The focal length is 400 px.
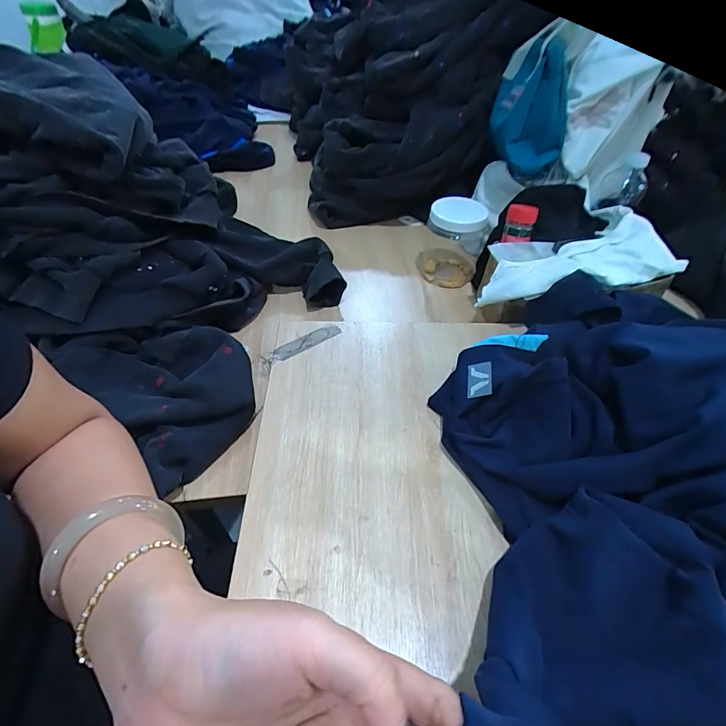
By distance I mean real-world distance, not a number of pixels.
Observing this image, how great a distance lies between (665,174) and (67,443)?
975 mm

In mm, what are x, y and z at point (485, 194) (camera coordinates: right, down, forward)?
(220, -304, 720)

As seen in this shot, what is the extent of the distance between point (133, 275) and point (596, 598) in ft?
1.97

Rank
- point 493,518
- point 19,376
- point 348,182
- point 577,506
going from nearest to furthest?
1. point 19,376
2. point 577,506
3. point 493,518
4. point 348,182

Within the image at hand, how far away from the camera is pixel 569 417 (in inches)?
15.95

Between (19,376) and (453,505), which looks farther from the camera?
(453,505)

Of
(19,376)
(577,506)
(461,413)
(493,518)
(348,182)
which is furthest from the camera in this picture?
(348,182)

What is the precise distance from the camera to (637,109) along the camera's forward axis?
605mm

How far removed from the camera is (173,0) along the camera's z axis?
1.39 metres

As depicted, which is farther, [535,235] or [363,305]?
[363,305]

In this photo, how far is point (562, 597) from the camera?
316 millimetres

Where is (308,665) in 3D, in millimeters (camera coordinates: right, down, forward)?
(-20, 110, 145)

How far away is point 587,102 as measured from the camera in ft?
1.97

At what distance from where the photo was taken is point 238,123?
3.392ft

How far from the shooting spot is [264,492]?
39.6 cm

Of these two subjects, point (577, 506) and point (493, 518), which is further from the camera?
point (493, 518)

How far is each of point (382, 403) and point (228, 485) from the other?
19.5 cm

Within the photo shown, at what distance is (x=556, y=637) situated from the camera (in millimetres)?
299

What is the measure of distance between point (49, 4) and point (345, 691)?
187.0cm

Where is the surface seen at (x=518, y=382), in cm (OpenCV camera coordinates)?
(16.2, 2.1, 41.8)

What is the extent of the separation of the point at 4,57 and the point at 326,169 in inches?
18.95

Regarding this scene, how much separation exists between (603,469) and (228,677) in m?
0.33

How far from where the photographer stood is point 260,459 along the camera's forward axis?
419 millimetres
